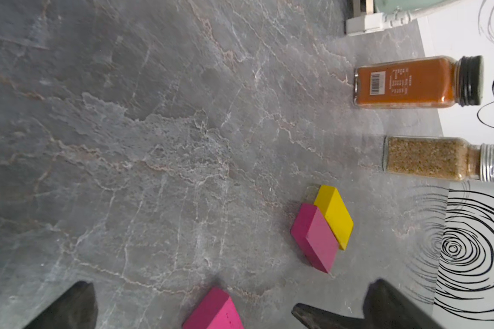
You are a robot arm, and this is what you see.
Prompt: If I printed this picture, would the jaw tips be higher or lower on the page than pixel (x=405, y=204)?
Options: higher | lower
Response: lower

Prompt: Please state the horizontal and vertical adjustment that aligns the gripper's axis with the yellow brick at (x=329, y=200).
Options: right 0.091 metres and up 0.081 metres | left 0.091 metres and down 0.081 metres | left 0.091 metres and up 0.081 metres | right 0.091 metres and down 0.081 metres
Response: right 0.091 metres and down 0.081 metres

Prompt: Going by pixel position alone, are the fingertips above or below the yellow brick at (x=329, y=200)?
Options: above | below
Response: below

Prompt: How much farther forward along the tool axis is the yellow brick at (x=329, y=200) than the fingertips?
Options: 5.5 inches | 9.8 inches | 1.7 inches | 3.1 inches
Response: 5.5 inches

